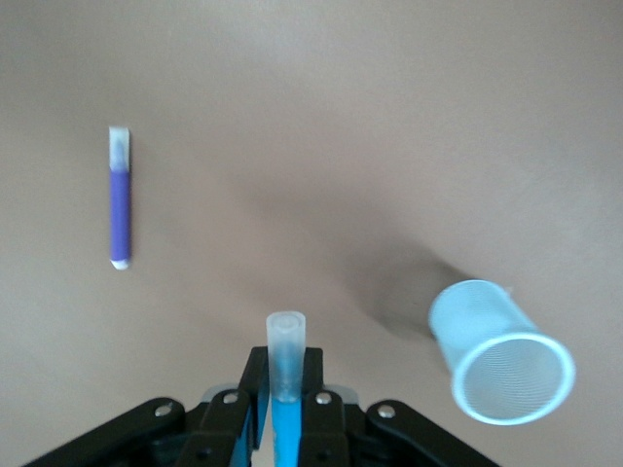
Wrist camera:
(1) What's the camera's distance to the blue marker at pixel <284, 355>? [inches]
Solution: Roughly 5.7 in
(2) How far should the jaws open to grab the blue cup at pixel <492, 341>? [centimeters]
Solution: Roughly 8.9 cm
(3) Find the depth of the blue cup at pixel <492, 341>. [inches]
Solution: Roughly 11.2 in
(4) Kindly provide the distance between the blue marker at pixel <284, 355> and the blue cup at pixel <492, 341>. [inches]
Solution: Roughly 8.1 in
